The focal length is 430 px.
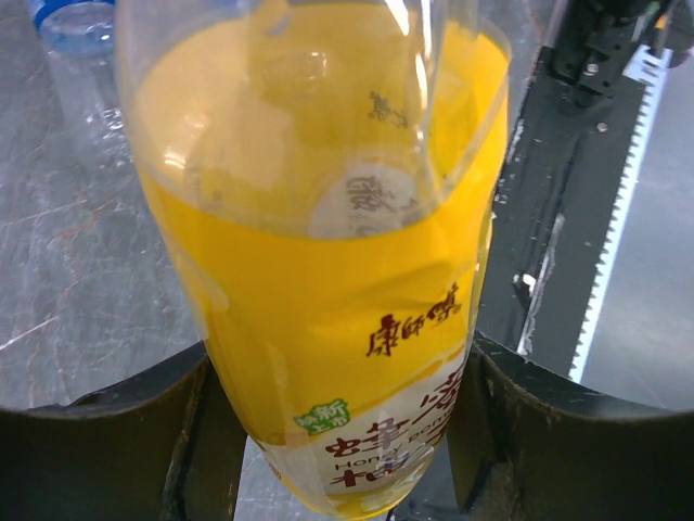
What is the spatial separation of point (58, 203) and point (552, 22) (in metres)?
0.46

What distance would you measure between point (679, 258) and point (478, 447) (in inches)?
16.43

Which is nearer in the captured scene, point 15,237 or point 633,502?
point 633,502

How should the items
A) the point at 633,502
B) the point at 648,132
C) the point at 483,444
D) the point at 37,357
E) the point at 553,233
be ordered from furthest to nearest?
the point at 648,132 → the point at 553,233 → the point at 37,357 → the point at 483,444 → the point at 633,502

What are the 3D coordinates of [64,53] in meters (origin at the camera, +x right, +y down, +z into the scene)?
(-0.222, -0.160, 0.324)

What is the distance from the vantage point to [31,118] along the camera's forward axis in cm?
31.8

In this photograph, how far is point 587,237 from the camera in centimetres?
38.5

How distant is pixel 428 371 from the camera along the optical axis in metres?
0.06

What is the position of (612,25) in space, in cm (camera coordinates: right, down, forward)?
(24.0, -21.9, 39.1)

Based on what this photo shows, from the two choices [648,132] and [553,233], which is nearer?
[553,233]

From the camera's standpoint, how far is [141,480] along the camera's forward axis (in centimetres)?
6.3

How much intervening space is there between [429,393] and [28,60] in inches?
15.90

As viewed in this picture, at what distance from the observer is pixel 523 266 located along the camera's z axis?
14.68 inches

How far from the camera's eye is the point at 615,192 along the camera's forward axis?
1.290 feet

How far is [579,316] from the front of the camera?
377 millimetres

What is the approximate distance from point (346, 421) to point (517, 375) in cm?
4.5

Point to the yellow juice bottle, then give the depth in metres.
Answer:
(324,250), 0.048 metres

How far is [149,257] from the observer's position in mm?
324
